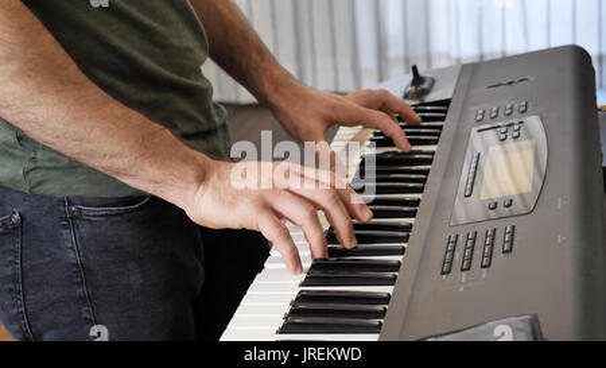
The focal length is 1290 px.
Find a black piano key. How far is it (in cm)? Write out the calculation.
Position in the image: (329, 326)
Edges: (282, 325), (381, 326)
Size in pixels = sqrt((381 - 282)^2 + (326 - 325)^2) = 99 px
Physical size: about 8.6 cm
Depth = focal length * physical size / size in pixels = 1290 * 8.6 / 99 = 112.1 cm
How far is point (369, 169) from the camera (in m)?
1.439
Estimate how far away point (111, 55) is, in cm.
132.4
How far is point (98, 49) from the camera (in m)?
1.316
